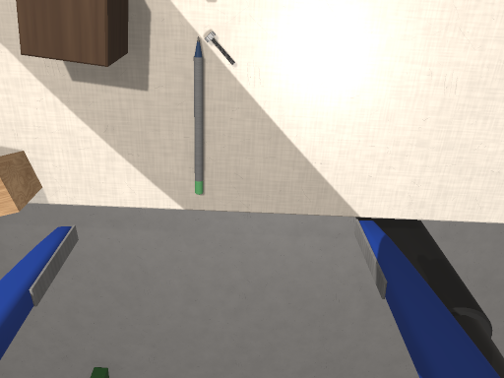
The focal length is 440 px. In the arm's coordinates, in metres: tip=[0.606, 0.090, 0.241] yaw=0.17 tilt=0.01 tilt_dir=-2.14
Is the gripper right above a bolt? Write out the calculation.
Bolt: at (219, 46)
Going straight down, the gripper lands at: (236, 63)
Offset right in the image ~ -0.014 m
Offset up in the image ~ 0.016 m
Image right, in the arm's axes = (cos(yaw), sin(yaw)) = (cos(0.17), sin(0.17)) = (0.986, 0.169)
Image up, in the arm's axes = (-sin(yaw), cos(yaw)) = (-0.169, 0.986)
Move = offset right * image right + offset up * image up = -0.014 * (0.986, 0.169) + 0.016 * (-0.169, 0.986) = (-0.017, 0.013) m
Goal = tip + move = (0.606, 0.090) + (-0.017, 0.013) = (0.589, 0.103) m
Length of the move = sqrt((-0.017)**2 + 0.013**2) = 0.021 m
Lined up (within 0.02 m)? 0.021 >= 0.02, so no
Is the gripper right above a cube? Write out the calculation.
Cube: at (74, 30)
Going straight down, the gripper lands at: (236, 63)
Offset right in the image ~ -0.109 m
Offset up in the image ~ 0.036 m
Image right, in the arm's axes = (cos(yaw), sin(yaw)) = (cos(0.17), sin(0.17)) = (0.986, 0.169)
Image up, in the arm's axes = (-sin(yaw), cos(yaw)) = (-0.169, 0.986)
Move = offset right * image right + offset up * image up = -0.109 * (0.986, 0.169) + 0.036 * (-0.169, 0.986) = (-0.114, 0.017) m
Goal = tip + move = (0.606, 0.090) + (-0.114, 0.017) = (0.492, 0.107) m
Length of the move = sqrt((-0.114)**2 + 0.017**2) = 0.115 m
Lined up (within 0.02 m)? 0.115 >= 0.02, so no
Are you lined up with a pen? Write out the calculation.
Pen: at (198, 118)
Going straight down, the gripper lands at: (236, 63)
Offset right in the image ~ -0.035 m
Offset up in the image ~ -0.045 m
Image right, in the arm's axes = (cos(yaw), sin(yaw)) = (cos(0.17), sin(0.17)) = (0.986, 0.169)
Image up, in the arm's axes = (-sin(yaw), cos(yaw)) = (-0.169, 0.986)
Move = offset right * image right + offset up * image up = -0.035 * (0.986, 0.169) + (-0.045) * (-0.169, 0.986) = (-0.027, -0.050) m
Goal = tip + move = (0.606, 0.090) + (-0.027, -0.050) = (0.579, 0.040) m
Length of the move = sqrt((-0.027)**2 + (-0.050)**2) = 0.057 m
Lined up (within 0.02 m)? 0.057 >= 0.02, so no
